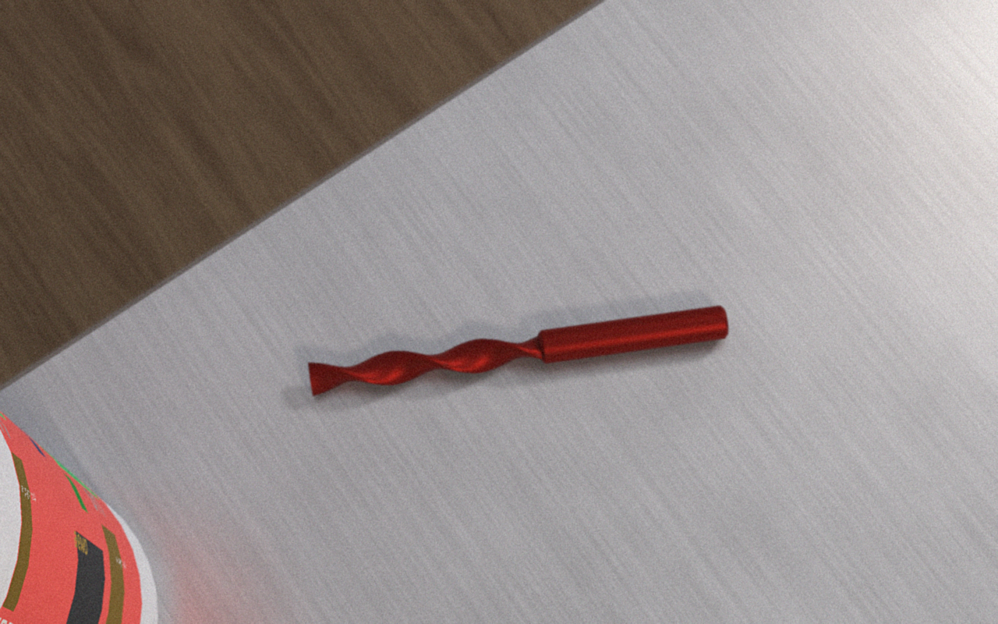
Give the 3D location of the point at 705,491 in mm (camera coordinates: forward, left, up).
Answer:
(336, -42, -36)

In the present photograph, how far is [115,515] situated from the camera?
1.069 feet

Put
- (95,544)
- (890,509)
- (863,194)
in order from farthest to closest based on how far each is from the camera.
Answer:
(863,194), (890,509), (95,544)

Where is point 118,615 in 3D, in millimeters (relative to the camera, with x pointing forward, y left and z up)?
(297, 68, -55)

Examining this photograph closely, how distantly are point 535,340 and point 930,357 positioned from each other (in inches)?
3.25

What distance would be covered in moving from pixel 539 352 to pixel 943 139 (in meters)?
0.102

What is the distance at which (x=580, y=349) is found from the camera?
0.339 meters

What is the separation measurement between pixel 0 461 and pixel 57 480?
0.121 feet

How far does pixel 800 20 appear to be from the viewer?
0.369 metres

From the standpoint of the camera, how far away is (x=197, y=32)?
3.754 ft

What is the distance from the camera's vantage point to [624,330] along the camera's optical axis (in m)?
0.339

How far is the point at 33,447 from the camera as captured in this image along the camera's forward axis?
0.873 ft

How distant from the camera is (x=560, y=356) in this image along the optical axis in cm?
33.9

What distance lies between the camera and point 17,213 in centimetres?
110.3

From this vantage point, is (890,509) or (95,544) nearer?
(95,544)

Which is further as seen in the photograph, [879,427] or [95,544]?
[879,427]

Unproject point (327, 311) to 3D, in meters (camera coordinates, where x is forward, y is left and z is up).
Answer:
(0.349, 0.036, 0.000)

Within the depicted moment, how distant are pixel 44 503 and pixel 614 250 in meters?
0.143

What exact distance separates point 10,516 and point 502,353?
12.8 centimetres

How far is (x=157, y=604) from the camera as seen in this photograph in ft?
1.082

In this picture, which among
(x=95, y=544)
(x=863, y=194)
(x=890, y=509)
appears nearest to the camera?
(x=95, y=544)

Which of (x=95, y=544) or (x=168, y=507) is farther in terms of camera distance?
(x=168, y=507)

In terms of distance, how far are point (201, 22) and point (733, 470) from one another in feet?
2.888
